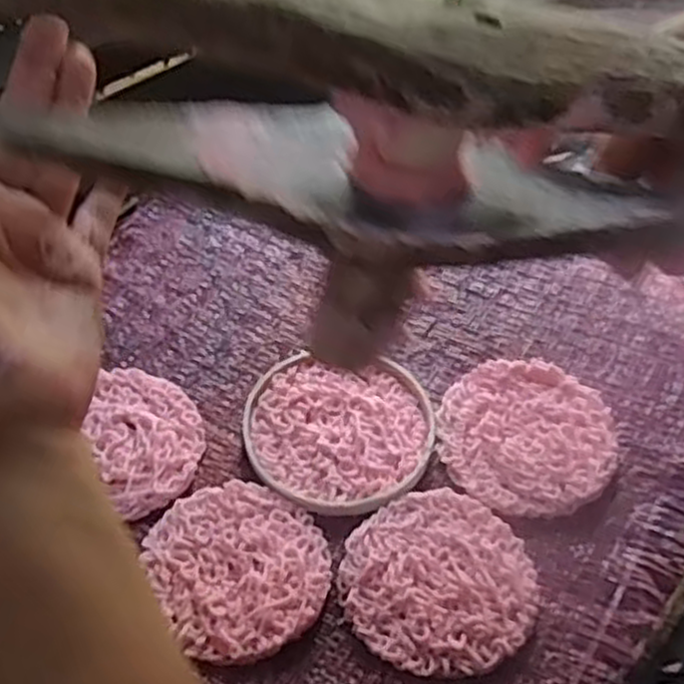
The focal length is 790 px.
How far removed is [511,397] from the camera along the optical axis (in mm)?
389

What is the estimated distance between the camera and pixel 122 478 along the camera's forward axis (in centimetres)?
34.9

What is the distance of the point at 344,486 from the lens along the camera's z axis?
1.174ft

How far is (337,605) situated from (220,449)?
9.3cm

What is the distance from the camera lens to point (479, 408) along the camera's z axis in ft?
1.263

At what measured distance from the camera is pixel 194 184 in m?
0.241

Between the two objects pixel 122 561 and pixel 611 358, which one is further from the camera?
pixel 611 358

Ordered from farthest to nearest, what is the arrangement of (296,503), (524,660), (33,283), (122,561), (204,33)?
(296,503) > (524,660) > (33,283) > (122,561) > (204,33)

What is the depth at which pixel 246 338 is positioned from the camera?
0.413 m

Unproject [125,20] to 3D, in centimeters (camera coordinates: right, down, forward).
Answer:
(-5.6, -8.2, 20.4)

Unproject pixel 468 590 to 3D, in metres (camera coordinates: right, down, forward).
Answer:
(0.051, 0.103, 0.327)

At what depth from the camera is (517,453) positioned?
1.211 feet

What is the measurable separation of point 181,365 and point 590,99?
0.245m

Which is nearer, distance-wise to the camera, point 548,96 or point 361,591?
point 548,96

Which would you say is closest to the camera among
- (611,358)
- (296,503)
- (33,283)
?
(33,283)

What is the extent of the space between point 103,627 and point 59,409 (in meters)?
0.073

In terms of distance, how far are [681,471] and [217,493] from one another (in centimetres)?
20.6

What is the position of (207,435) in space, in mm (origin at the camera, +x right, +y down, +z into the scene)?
(-65, 45, 377)

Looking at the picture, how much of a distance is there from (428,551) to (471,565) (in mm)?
18

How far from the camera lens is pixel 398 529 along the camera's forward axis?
345 millimetres

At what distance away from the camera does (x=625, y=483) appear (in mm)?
368

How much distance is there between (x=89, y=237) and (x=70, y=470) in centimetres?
9.6
